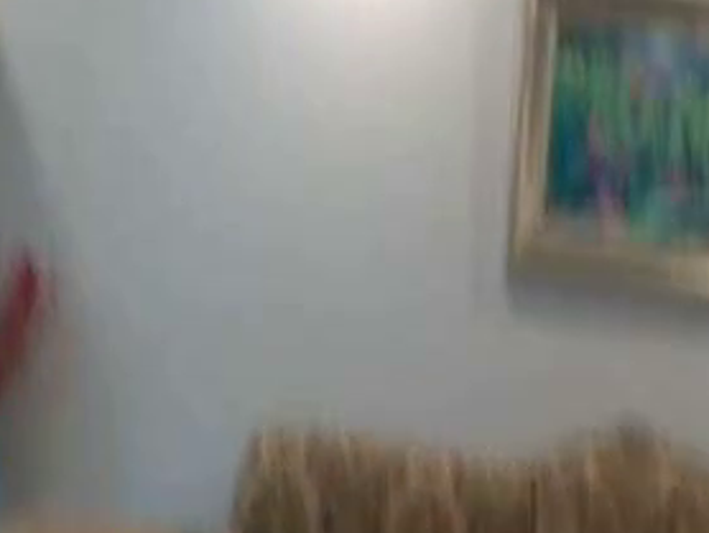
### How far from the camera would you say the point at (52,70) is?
2.6 m

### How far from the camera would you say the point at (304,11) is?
2.5 m

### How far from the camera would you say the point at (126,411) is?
2.4 m

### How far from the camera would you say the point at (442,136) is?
2.4 m

